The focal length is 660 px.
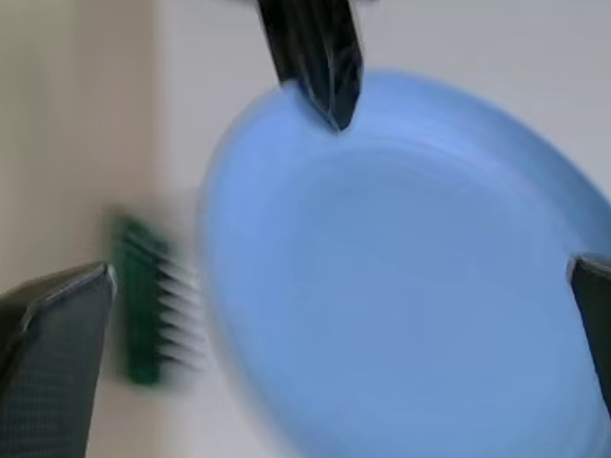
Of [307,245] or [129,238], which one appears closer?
[307,245]

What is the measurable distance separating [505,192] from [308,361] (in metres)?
0.125

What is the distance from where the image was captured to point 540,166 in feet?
0.951

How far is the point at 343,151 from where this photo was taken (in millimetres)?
271

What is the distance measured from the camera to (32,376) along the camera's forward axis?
0.069 meters

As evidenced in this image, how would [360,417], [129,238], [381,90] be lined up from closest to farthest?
[360,417] → [381,90] → [129,238]

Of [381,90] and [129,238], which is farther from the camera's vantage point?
[129,238]

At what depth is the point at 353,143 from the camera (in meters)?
0.273

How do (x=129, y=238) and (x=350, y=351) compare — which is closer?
(x=350, y=351)

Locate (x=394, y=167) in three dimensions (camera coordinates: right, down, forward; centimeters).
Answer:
(3.7, -2.6, 27.9)

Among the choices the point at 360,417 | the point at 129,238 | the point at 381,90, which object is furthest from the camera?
the point at 129,238

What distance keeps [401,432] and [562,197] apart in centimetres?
13.4

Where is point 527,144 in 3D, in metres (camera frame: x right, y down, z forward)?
(0.097, -0.037, 0.291)

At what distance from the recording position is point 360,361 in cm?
22.9

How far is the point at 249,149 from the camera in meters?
0.251

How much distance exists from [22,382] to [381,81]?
0.774 ft

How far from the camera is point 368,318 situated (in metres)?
0.244

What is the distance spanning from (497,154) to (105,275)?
0.745ft

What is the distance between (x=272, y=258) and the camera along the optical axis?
239mm

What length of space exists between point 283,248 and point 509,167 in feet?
0.367

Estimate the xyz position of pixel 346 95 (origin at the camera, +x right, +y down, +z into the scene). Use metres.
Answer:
(0.015, -0.051, 0.248)

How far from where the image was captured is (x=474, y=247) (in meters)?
0.276
